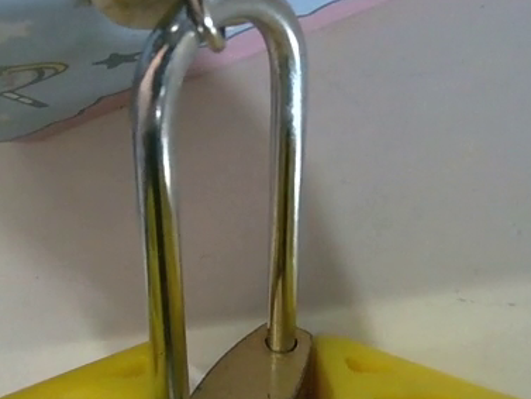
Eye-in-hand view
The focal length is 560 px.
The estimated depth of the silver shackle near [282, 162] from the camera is 2.9 in.
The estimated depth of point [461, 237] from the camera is 3.4 in.
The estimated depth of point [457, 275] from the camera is 3.4 in.
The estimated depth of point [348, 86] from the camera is 3.5 in.
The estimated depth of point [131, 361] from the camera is 3.3 in.
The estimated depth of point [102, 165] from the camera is 4.6 in.
